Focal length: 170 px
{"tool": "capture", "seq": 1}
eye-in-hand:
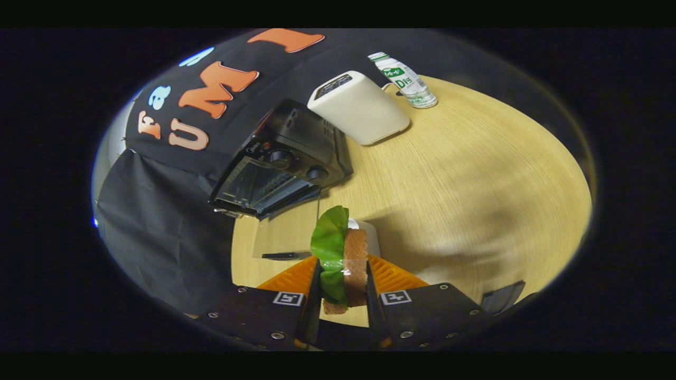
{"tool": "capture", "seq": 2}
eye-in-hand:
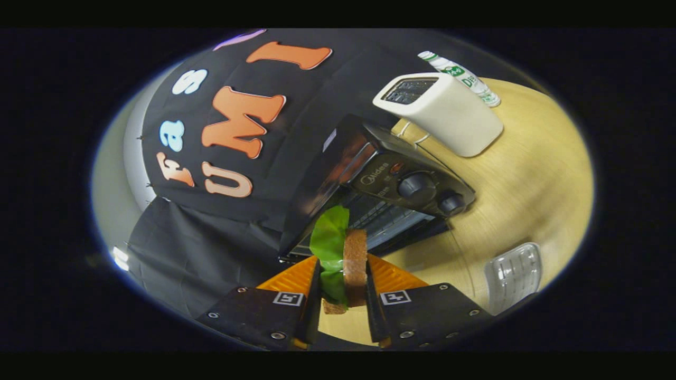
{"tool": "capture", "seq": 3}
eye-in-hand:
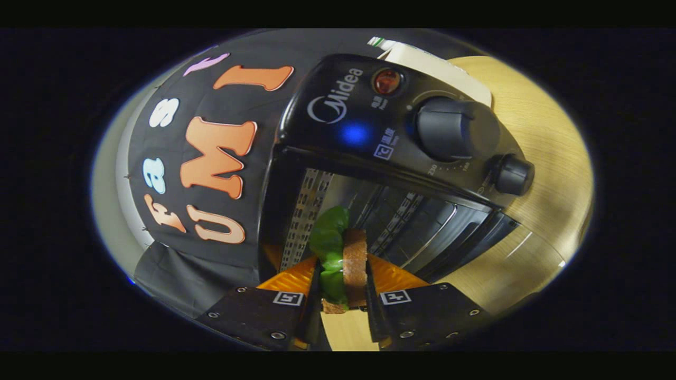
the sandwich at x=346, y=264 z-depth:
0.105 meters
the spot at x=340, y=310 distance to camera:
0.104 meters
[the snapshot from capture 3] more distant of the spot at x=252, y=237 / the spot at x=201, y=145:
the spot at x=252, y=237
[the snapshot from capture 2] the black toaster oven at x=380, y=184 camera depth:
0.157 meters
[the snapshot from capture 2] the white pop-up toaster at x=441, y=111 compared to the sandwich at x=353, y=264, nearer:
the sandwich
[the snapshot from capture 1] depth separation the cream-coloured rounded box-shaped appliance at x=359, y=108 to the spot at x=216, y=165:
0.664 meters
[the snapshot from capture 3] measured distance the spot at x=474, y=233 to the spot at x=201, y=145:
0.695 meters
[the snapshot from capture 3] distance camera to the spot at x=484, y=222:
0.112 meters
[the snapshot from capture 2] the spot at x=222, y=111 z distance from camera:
0.432 meters
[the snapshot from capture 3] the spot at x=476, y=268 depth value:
0.126 meters
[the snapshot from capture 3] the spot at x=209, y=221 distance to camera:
0.581 meters
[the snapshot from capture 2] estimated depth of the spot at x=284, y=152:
0.622 meters
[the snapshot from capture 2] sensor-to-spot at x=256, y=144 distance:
0.569 meters
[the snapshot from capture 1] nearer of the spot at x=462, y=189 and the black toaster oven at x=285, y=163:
the spot at x=462, y=189
